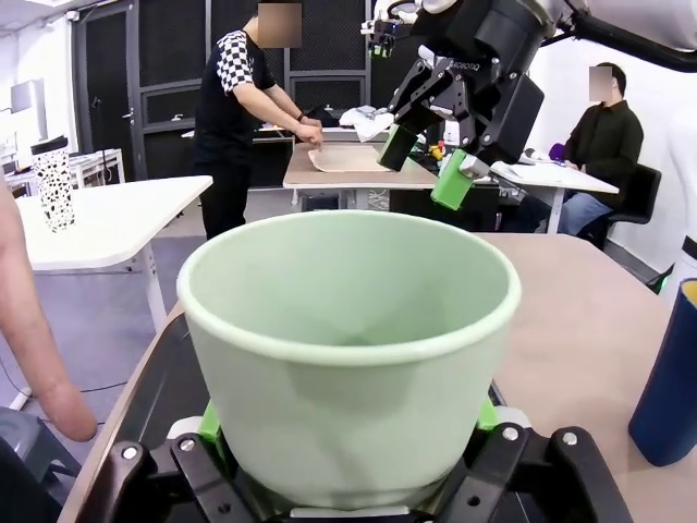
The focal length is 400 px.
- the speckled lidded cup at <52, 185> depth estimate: 60.0 cm.
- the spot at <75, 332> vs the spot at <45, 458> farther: The spot at <75, 332>.
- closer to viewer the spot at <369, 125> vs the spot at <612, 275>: The spot at <612, 275>.
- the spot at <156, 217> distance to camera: 70.1 cm.
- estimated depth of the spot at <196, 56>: 373.0 cm.
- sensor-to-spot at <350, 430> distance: 7.1 cm.
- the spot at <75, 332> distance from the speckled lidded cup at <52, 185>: 161.9 cm.
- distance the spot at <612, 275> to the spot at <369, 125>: 319.8 cm.
